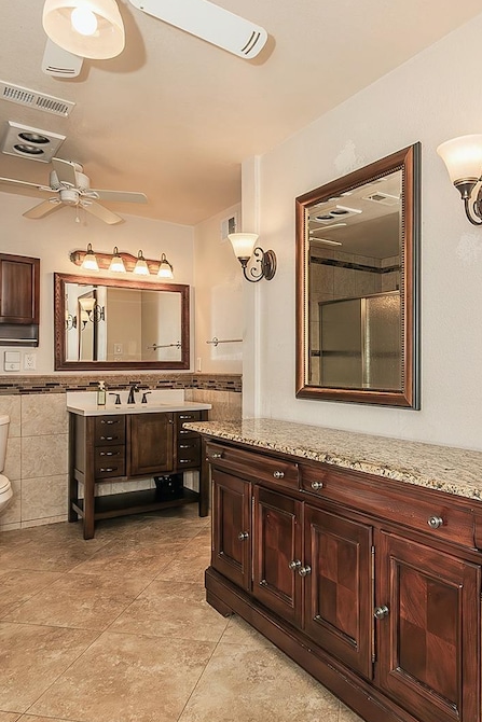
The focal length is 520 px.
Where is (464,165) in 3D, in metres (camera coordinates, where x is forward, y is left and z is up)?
(1.74, -0.77, 0.68)

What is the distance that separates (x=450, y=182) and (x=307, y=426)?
1354 mm

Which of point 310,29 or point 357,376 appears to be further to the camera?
point 357,376

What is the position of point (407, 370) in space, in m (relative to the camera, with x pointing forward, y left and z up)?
(2.15, -0.71, -0.04)

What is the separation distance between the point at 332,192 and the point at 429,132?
59cm

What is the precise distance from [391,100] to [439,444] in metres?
1.54

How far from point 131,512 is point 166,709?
2.27 meters

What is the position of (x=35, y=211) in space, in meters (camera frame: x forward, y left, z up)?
(3.55, 1.36, 0.99)

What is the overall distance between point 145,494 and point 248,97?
10.6 feet

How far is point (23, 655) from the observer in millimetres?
2264

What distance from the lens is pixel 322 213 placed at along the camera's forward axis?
2.69 metres

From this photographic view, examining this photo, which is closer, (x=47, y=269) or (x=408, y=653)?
(x=408, y=653)

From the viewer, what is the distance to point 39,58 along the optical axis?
2.33 meters

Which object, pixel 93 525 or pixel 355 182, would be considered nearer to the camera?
pixel 355 182

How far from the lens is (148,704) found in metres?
1.90

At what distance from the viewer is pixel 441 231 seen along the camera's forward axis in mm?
2039

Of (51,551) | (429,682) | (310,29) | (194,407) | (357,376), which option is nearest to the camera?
(429,682)

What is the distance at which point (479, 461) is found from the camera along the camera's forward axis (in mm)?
1663

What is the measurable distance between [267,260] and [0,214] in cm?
225

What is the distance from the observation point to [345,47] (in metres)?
2.15

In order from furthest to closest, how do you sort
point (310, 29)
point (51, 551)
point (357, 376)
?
point (51, 551)
point (357, 376)
point (310, 29)

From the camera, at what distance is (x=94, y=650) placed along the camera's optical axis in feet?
7.48

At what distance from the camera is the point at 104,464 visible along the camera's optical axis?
390cm
